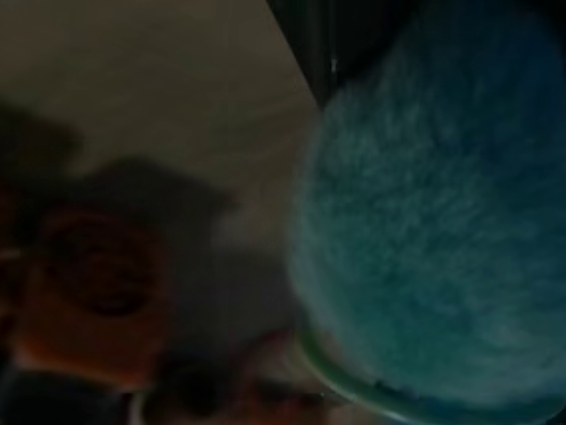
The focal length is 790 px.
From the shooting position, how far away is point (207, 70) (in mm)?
331

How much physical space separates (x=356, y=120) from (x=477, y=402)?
3.6cm

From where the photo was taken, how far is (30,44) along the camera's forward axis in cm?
32.3

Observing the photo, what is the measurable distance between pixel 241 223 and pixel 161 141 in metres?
0.073

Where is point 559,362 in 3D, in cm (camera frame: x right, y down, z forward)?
(3.0, 1.7, 8.4)

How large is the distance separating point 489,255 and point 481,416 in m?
0.027

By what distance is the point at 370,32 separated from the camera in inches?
2.90

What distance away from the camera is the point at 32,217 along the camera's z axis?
1.360 ft

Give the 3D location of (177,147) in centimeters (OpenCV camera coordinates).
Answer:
(-4.8, -3.0, 37.3)

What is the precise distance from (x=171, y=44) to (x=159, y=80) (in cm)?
2.1

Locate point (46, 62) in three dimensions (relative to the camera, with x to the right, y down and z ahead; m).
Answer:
(-0.095, -0.060, 0.331)

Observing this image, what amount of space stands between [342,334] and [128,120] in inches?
11.29

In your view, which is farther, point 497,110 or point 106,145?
point 106,145

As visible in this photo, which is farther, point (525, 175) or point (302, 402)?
point (302, 402)

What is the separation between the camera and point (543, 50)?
7.4cm

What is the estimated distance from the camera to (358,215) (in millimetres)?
79

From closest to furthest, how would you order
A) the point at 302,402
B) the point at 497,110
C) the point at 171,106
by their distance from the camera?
1. the point at 497,110
2. the point at 171,106
3. the point at 302,402

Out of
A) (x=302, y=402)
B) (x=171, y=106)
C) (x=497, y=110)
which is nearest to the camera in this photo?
(x=497, y=110)

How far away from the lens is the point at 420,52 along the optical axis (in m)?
0.075

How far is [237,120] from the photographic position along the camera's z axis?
0.356 meters

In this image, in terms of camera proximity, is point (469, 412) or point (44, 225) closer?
point (469, 412)

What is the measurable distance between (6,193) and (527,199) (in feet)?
1.150

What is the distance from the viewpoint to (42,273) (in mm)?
369
